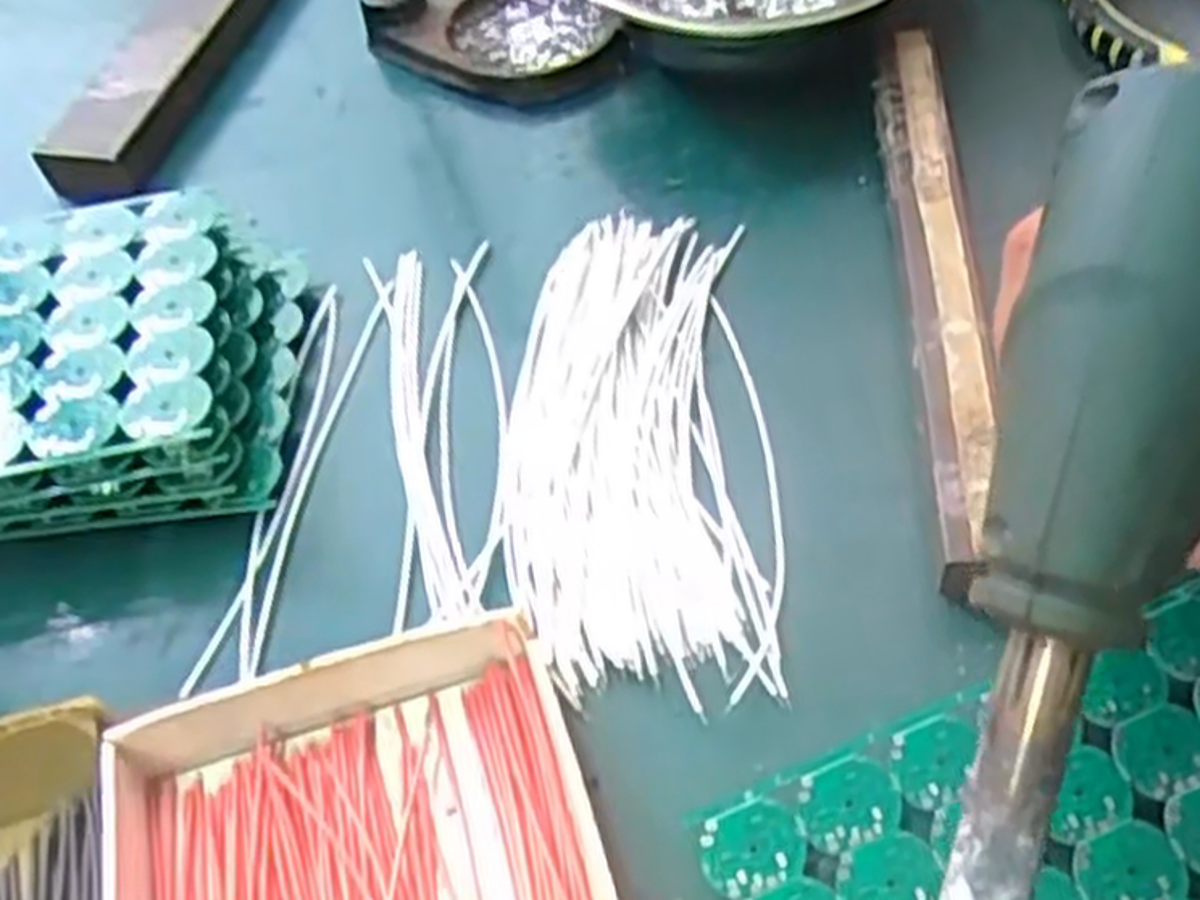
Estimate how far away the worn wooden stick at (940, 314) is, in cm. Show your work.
Opposite edges: (903, 29), (978, 561)
True span: about 15.1 cm
Span in pixels = sqrt((978 - 903)^2 + (561 - 29)^2) = 537 px
Focal length: about 1210 px
Depth = focal length * true span / span in pixels = 1210 * 15.1 / 537 = 34.0 cm
